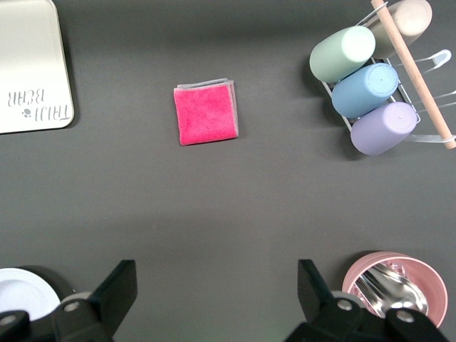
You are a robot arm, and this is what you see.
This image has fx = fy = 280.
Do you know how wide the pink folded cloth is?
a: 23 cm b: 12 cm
b
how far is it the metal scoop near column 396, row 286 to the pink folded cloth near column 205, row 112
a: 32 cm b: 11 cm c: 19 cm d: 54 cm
d
